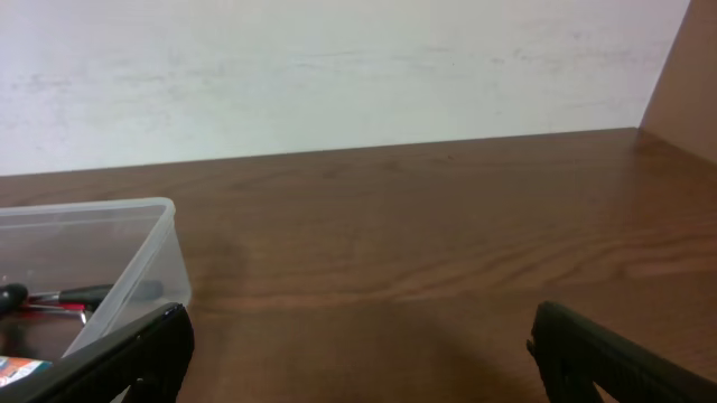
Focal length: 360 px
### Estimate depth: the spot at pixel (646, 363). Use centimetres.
Roughly 6 cm.

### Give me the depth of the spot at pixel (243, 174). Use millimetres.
Depth: 557 mm.

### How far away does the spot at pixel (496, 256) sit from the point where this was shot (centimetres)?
It's 37 cm away.

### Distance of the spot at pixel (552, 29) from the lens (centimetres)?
Approximately 54 cm.

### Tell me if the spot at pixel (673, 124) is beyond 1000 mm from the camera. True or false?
false

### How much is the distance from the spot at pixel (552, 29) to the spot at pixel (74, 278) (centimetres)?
roughly 69 cm

